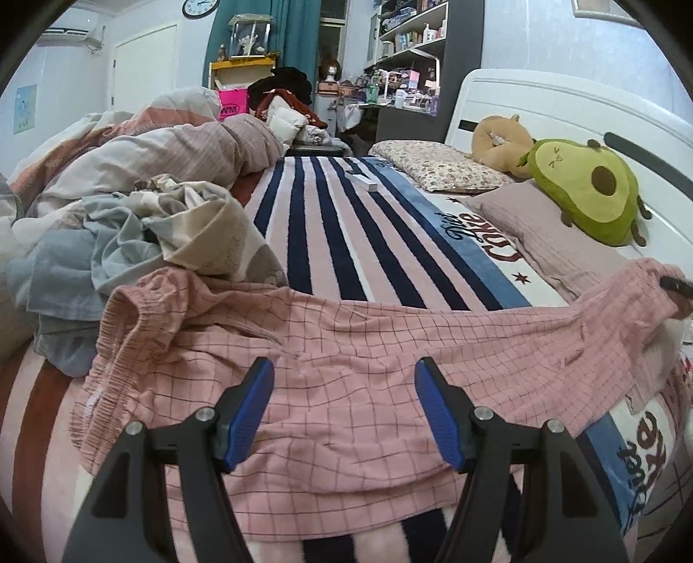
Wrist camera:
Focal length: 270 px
Of the ribbed waistband at x=117, y=321 and the bunched duvet at x=165, y=147, the more remote from the camera is the bunched duvet.
Looking through the camera, the small white box at x=362, y=180 is about 724 millimetres away.
Of the striped bed cover at x=347, y=234 and the tan plush at x=498, y=139, the one in front from the camera's view is the striped bed cover.
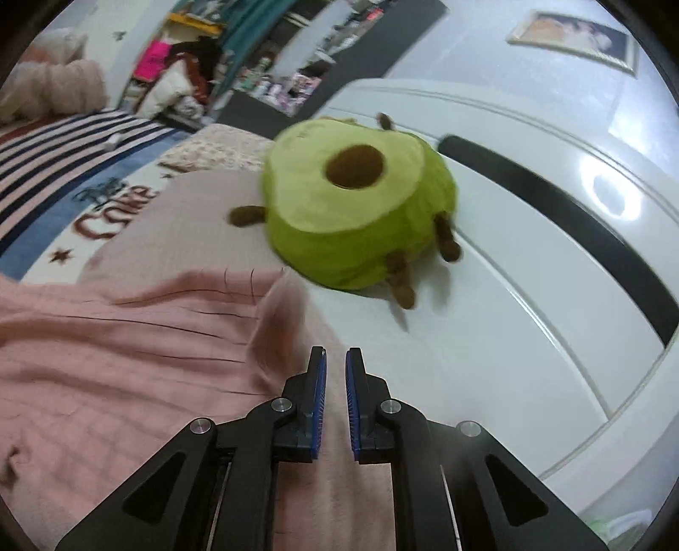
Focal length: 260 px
Of pixel x=269, y=238 and the green avocado plush at x=356, y=211, the more remote from the camera is pixel x=269, y=238.
Looking through the camera, the white headboard at x=526, y=212 is about 276 millimetres away.
Of pixel x=550, y=218 and pixel x=219, y=275, the one in front from the camera's view is pixel x=219, y=275.
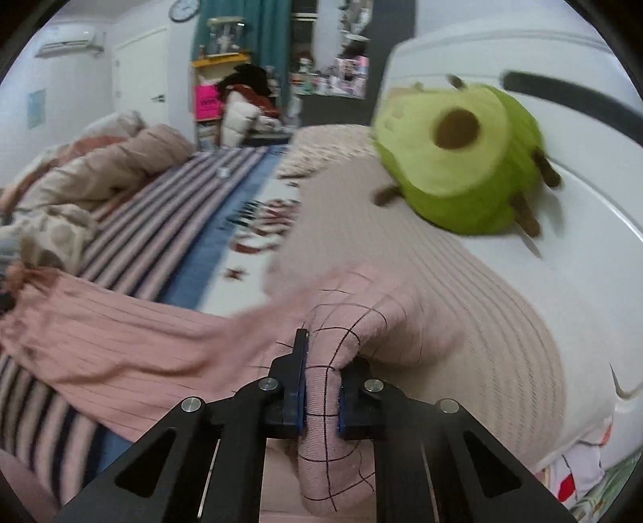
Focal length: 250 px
Of the pants at x=326, y=402 and pixel x=190, y=95, the more remote from the camera is pixel x=190, y=95.
Looking through the camera, pixel x=258, y=270 is about 387 millimetres away.
Of pixel x=216, y=75 and pixel x=282, y=363, the one in front from the camera's view is pixel x=282, y=363.
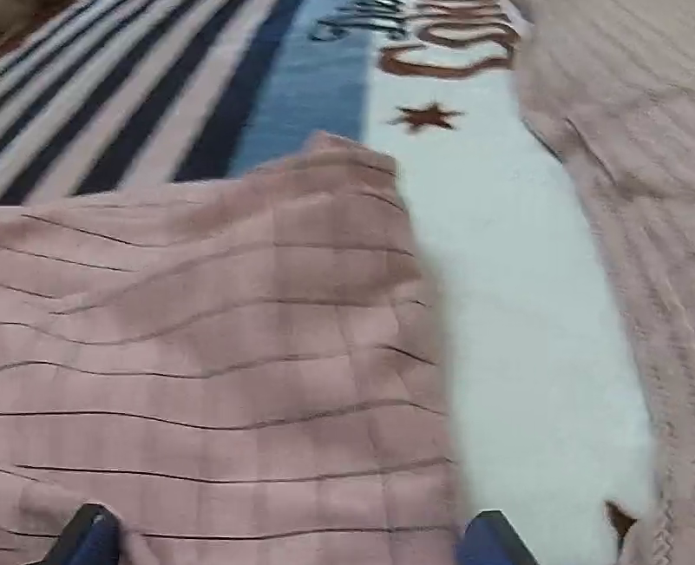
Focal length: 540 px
Of pixel x=659, y=222 and pixel x=640, y=487, the more remote from the camera is pixel x=659, y=222.
Looking through the camera, pixel x=487, y=222 is about 216 millimetres away.
Of pixel x=525, y=53 and pixel x=580, y=128, the one in front from the camera's view is pixel x=580, y=128.
